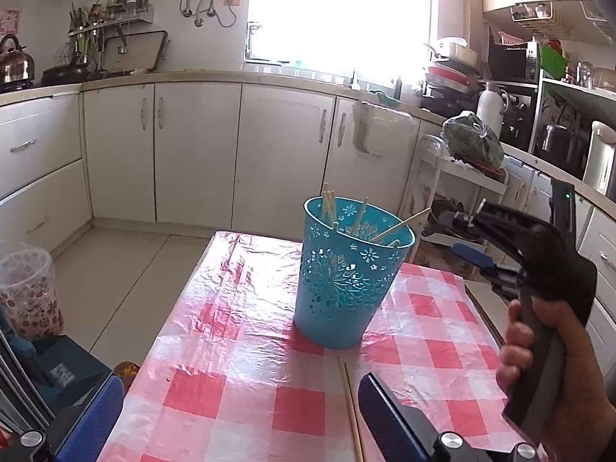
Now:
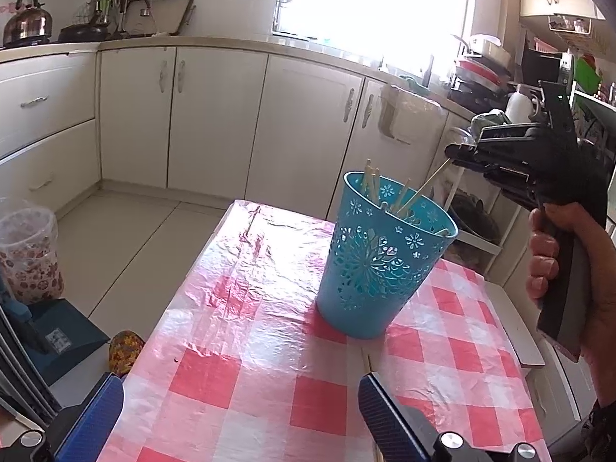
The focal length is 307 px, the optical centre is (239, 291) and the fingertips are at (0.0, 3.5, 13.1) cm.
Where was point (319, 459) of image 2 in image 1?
[301, 458]
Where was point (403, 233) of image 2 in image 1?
[358, 250]
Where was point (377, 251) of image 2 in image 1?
[338, 268]
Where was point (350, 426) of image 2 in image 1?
[328, 428]
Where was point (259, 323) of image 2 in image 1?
[242, 342]
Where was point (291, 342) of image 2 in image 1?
[271, 357]
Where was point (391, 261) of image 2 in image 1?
[352, 276]
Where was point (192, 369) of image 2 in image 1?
[182, 387]
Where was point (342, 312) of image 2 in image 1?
[316, 326]
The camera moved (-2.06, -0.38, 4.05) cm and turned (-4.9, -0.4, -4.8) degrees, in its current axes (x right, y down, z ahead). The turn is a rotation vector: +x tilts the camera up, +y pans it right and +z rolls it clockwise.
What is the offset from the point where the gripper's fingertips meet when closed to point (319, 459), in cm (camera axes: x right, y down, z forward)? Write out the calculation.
Match in image 1: (301, 458)
Lens distortion: too large to triangulate
Depth ≈ 22.3 cm
Right of the camera ≈ 6.8 cm
Down from the camera ≈ 14.2 cm
Offset = (right, down, depth) - fingertips = (6.8, 14.2, 22.3) - (0.0, 3.5, 13.1) = (6.8, 10.7, 9.2) cm
Between the fingers? no
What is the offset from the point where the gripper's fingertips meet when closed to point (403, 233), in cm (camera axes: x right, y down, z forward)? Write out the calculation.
Match in image 1: (358, 250)
Lens distortion: too large to triangulate
Depth ≈ 23.5 cm
Right of the camera ≈ 14.2 cm
Down from the camera ≈ -5.0 cm
Offset = (right, down, depth) - fingertips = (14.2, -5.0, 23.5) - (0.0, 3.5, 13.1) = (14.2, -8.5, 10.4) cm
Between the fingers? no
